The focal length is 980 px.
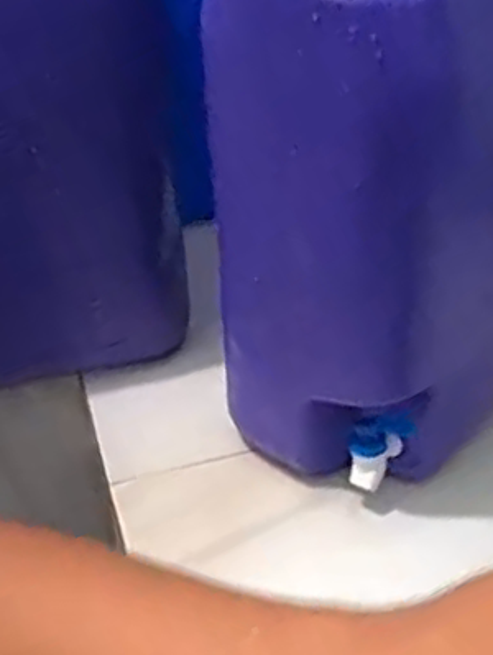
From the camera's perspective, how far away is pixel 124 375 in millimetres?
845

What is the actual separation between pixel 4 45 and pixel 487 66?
340 millimetres

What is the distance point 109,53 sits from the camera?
728 mm

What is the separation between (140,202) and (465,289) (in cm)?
29.5

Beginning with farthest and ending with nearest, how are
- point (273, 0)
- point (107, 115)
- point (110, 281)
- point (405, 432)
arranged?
point (110, 281)
point (107, 115)
point (405, 432)
point (273, 0)

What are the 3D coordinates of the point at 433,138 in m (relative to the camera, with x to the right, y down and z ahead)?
(0.111, -0.113, 0.586)

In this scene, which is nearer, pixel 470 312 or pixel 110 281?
pixel 470 312

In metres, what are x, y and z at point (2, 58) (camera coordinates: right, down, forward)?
(-0.176, -0.194, 0.712)

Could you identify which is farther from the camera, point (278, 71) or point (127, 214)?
point (127, 214)

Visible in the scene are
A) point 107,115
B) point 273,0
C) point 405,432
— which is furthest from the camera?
point 107,115

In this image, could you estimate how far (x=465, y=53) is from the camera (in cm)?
56.2

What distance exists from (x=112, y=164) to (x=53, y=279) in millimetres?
121

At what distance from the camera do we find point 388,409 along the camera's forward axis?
0.67 meters

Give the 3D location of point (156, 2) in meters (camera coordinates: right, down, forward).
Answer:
(-0.063, -0.230, 0.699)

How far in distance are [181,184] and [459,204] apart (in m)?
0.27

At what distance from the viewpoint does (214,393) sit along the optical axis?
0.85 meters

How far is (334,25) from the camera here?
502 millimetres

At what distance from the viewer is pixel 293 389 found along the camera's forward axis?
28.06 inches

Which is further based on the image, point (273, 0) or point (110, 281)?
point (110, 281)

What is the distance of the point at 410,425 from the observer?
68.0 cm

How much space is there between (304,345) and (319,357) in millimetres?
13

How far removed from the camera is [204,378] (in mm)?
847

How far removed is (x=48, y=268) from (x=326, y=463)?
0.30 metres
